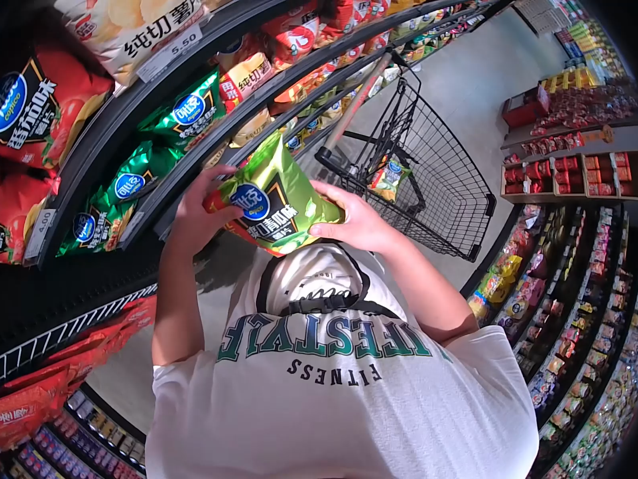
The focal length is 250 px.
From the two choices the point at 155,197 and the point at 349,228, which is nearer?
the point at 349,228

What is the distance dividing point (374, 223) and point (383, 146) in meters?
0.561

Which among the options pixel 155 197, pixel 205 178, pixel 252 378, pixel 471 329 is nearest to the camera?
pixel 252 378

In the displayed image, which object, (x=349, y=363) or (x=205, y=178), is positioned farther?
(x=205, y=178)

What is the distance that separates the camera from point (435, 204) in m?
1.088

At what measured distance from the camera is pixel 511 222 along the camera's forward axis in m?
1.714

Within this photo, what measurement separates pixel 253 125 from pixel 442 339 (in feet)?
2.178

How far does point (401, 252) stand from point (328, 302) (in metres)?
0.134

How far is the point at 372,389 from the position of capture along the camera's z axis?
0.200 m

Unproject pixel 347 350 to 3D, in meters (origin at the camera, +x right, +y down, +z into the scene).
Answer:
(0.033, 0.124, 0.254)

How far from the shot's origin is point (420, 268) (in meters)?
0.355

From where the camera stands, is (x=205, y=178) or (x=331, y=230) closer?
(x=205, y=178)

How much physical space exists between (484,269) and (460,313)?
1609 millimetres

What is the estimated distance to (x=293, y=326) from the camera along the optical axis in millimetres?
280

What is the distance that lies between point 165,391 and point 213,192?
0.299 m

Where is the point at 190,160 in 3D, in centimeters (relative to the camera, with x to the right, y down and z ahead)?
(-27.3, -17.3, 45.7)

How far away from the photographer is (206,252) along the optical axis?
124.5 centimetres

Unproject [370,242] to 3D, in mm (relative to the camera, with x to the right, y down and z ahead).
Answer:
(76, 4, 356)

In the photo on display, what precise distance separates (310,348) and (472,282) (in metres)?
1.725

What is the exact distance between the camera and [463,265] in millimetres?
1638

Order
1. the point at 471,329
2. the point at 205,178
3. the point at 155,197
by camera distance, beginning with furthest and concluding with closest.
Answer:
the point at 155,197
the point at 471,329
the point at 205,178

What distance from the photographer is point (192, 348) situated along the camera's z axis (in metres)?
0.329

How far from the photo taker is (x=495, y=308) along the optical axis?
1.371 metres
